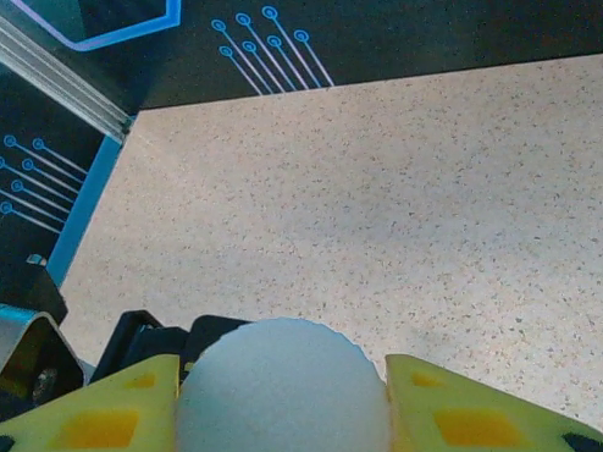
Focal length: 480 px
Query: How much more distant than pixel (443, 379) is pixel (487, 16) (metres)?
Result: 0.350 m
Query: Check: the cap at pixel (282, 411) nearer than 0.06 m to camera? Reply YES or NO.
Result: NO
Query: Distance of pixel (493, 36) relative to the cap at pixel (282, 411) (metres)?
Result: 0.464 m
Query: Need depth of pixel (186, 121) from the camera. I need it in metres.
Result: 0.703 m
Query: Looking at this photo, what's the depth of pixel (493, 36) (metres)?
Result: 0.451 m
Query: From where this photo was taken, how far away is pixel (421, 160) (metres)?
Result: 0.482 m
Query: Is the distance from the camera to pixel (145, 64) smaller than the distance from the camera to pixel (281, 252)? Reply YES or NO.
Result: NO
